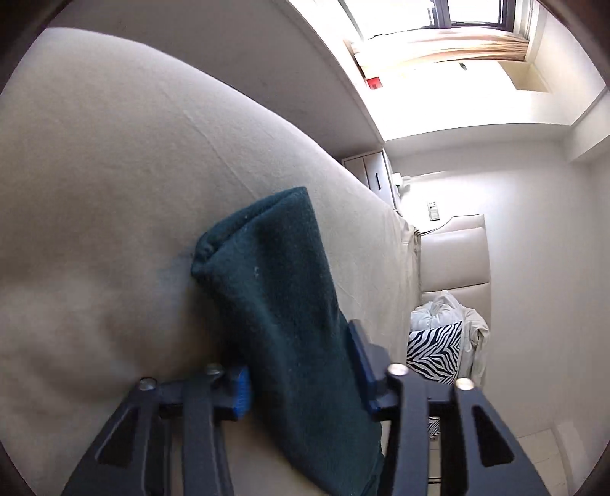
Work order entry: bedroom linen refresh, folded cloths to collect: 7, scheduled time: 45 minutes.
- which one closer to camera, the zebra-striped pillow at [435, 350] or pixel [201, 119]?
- pixel [201, 119]
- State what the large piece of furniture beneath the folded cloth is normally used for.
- Sleeping or resting on
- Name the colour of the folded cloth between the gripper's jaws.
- Dark teal green
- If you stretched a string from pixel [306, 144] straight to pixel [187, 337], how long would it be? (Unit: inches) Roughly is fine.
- 6 in
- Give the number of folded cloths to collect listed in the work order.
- 7 folded cloths
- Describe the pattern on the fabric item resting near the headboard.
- It has black and white zebra stripes.
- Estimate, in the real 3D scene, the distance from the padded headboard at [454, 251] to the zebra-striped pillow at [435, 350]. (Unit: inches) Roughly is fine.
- 48 in
